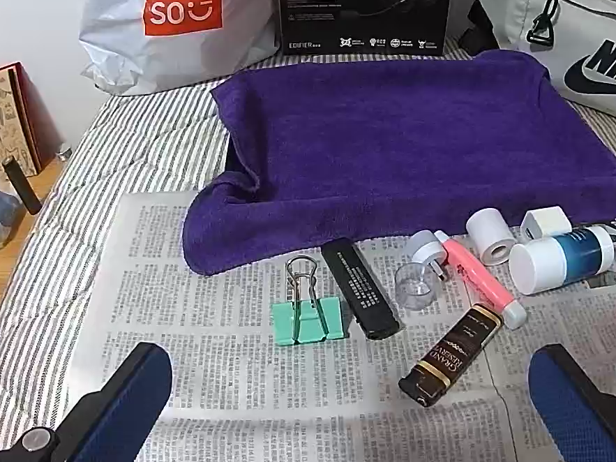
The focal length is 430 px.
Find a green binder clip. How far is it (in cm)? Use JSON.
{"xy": [312, 320], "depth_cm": 25.5}
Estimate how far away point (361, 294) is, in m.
0.27
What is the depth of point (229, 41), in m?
0.44
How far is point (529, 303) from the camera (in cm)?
27.5
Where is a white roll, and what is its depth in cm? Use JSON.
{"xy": [490, 235], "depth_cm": 28.6}
